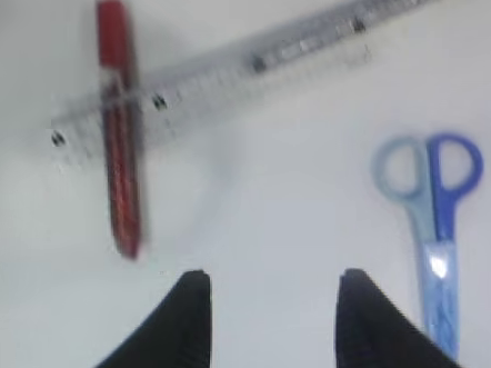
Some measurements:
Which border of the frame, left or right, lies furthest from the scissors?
left
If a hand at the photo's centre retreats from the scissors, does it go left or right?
left
